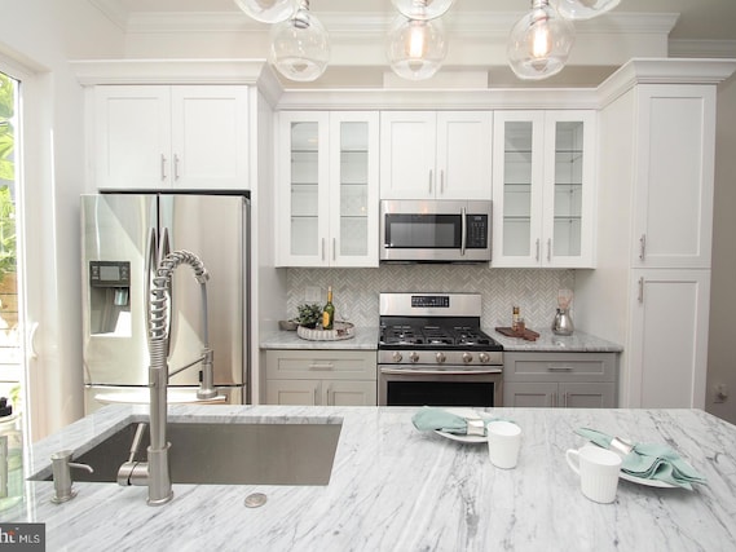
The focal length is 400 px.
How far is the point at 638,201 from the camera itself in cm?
229

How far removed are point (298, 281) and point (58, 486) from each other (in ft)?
7.48

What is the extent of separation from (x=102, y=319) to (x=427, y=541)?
2.16 metres

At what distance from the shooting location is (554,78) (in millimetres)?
2919

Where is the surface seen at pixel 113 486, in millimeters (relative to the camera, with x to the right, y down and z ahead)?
(-556, 460, 881)

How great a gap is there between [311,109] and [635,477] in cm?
256

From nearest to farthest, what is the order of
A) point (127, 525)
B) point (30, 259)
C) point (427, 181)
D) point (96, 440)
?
point (127, 525), point (96, 440), point (30, 259), point (427, 181)

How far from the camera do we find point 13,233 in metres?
2.07

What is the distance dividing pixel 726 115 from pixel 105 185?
167 inches

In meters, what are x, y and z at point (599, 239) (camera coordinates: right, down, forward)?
(1.53, -0.24, 2.65)

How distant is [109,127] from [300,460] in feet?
7.32

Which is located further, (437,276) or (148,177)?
(437,276)

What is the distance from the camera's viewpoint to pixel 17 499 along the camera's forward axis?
816 mm

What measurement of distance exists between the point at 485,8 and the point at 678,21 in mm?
1309

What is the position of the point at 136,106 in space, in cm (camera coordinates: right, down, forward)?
(-134, -98, 234)

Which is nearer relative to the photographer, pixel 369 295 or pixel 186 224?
pixel 186 224

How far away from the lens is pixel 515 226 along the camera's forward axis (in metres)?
2.72

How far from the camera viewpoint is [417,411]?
1289 millimetres

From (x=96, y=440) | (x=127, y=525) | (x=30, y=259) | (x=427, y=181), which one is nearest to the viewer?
(x=127, y=525)

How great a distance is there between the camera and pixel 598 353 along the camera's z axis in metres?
2.40

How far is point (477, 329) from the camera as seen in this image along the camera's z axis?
2.95 metres

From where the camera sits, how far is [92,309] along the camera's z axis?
219cm

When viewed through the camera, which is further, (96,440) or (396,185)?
(396,185)
